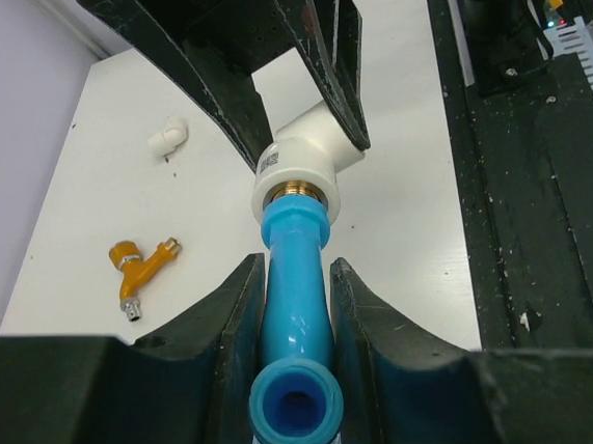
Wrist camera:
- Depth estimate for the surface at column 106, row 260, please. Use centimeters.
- 60.4 cm
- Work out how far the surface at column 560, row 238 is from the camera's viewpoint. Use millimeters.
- 365 mm
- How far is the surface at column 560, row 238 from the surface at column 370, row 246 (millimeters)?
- 176 mm
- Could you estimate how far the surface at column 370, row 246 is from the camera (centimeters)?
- 44.1 cm
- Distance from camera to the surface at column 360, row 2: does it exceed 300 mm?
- yep
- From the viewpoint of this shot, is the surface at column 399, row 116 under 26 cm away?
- nope
